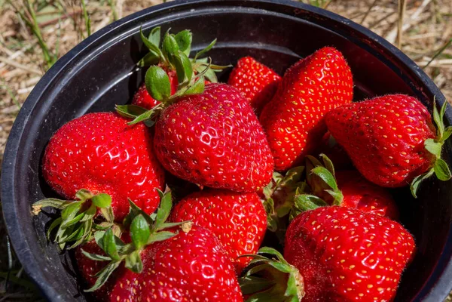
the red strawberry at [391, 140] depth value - 24.4 cm
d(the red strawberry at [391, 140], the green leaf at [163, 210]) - 7.9 cm
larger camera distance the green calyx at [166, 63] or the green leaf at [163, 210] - The green calyx
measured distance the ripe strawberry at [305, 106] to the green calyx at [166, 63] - 5.4 cm
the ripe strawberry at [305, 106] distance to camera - 26.8 cm
